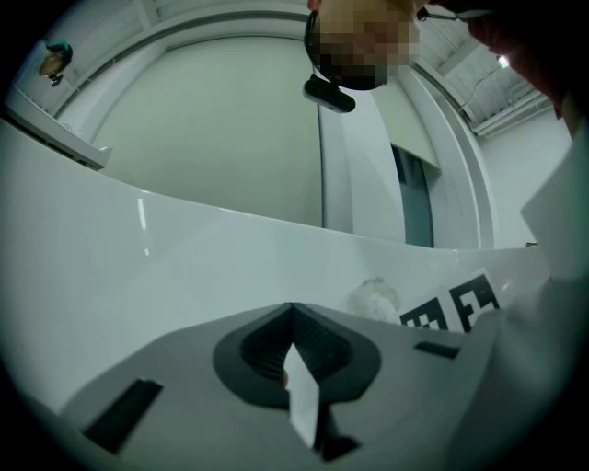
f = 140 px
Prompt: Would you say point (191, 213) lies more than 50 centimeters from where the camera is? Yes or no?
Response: no

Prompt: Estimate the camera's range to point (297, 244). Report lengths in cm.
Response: 25 centimeters

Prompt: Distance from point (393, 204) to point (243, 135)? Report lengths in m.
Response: 0.56 meters

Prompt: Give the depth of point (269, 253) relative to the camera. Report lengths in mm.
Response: 238 millimeters

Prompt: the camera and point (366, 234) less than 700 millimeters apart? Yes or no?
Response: yes

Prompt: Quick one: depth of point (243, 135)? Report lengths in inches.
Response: 17 inches

